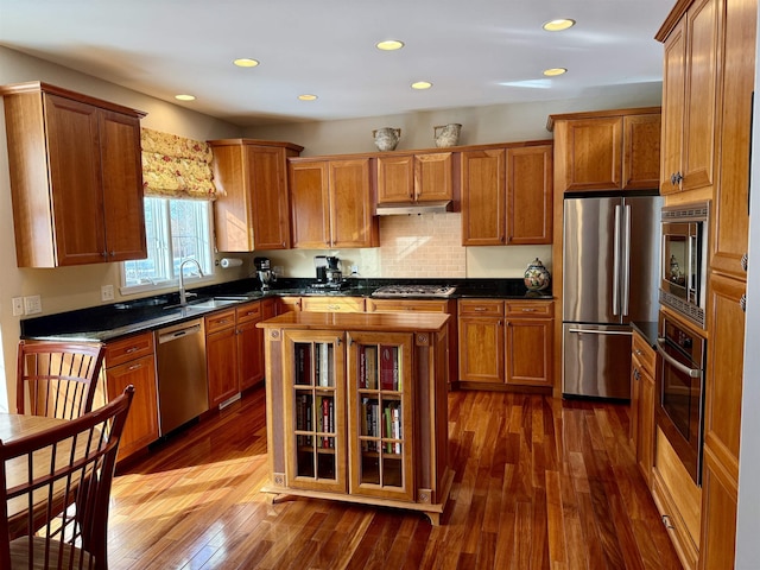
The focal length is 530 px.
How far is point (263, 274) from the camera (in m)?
5.746
